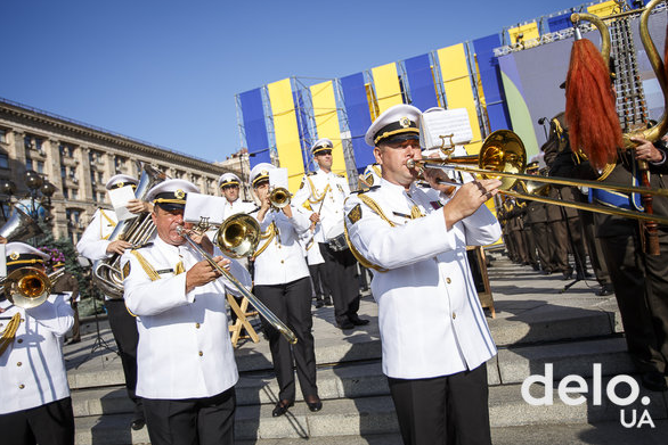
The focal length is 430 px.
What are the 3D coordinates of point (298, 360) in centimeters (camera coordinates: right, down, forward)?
(-37, 142, 448)

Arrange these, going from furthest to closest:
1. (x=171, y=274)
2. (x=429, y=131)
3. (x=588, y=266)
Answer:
(x=588, y=266), (x=171, y=274), (x=429, y=131)

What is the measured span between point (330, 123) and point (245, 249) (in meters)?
23.9

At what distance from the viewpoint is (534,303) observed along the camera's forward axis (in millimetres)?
5950

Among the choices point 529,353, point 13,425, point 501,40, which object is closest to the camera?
point 13,425

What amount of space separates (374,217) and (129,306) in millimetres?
1650

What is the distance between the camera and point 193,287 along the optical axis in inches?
102

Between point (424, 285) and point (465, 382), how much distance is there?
55 centimetres

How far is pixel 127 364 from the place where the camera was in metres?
5.09

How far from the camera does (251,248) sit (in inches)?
113

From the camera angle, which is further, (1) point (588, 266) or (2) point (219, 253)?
(1) point (588, 266)

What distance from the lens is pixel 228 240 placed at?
2827 millimetres

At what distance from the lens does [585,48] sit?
319 cm

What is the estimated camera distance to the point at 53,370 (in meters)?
3.86

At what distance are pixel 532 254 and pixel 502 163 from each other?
9.84m

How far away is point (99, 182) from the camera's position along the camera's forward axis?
66.9 m

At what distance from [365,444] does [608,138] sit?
3293 mm

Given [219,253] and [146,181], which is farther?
[146,181]

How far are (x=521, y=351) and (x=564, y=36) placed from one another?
25.1m

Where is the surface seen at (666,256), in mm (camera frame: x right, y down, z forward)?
(2609, 268, 3371)

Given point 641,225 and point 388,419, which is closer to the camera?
point 641,225

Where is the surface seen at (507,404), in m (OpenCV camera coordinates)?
(1.53, 1.60, 3.80)

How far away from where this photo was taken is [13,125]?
53.6 meters
